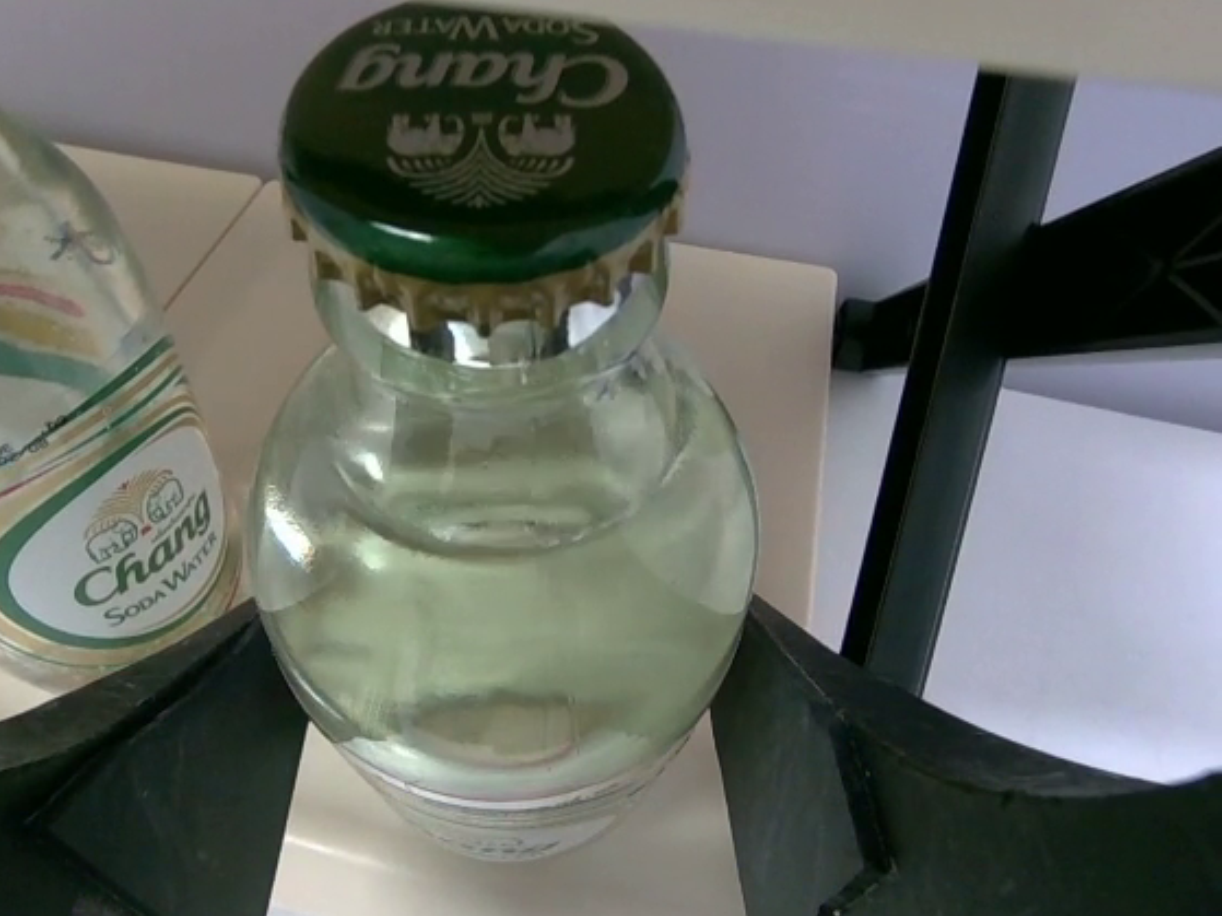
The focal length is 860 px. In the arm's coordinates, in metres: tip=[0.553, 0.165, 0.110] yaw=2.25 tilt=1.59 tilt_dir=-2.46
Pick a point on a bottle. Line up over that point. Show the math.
Bottle: pixel (501, 527)
Spot straight below the gripper: (516, 778)
Error right in the picture ~ 0.001 m
Error up in the picture ~ -0.030 m (as if seen from straight overhead; perspective puts the point's pixel above the landing spot)
Picture right, in the arm's axes = (cos(yaw), sin(yaw)) = (cos(2.25), sin(2.25)) = (-0.628, 0.778)
Picture up, in the arm's axes = (-sin(yaw), cos(yaw)) = (-0.778, -0.628)
Move = error right * picture right + error up * picture up = 0.001 * (-0.628, 0.778) + (-0.030) * (-0.778, -0.628) = (0.023, 0.020) m
New position = tip + move = (0.553, 0.165) + (0.023, 0.020) = (0.576, 0.185) m
Distance to move = sqrt(0.023**2 + 0.020**2) = 0.030 m
Lined up before the move (within 0.02 m)? 0.030 >= 0.02, so no
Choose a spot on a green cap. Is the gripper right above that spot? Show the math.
Green cap: pixel (466, 145)
Spot straight below the gripper: (516, 778)
Error right in the picture ~ 0.000 m
Error up in the picture ~ -0.023 m (as if seen from straight overhead; perspective puts the point's pixel above the landing spot)
Picture right, in the arm's axes = (cos(yaw), sin(yaw)) = (cos(2.25), sin(2.25)) = (-0.628, 0.778)
Picture up, in the arm's axes = (-sin(yaw), cos(yaw)) = (-0.778, -0.628)
Move = error right * picture right + error up * picture up = 0.000 * (-0.628, 0.778) + (-0.023) * (-0.778, -0.628) = (0.018, 0.014) m
New position = tip + move = (0.553, 0.165) + (0.018, 0.014) = (0.571, 0.179) m
Distance to move = sqrt(0.018**2 + 0.014**2) = 0.023 m
Lined up (within 0.02 m)? 0.023 >= 0.02, so no
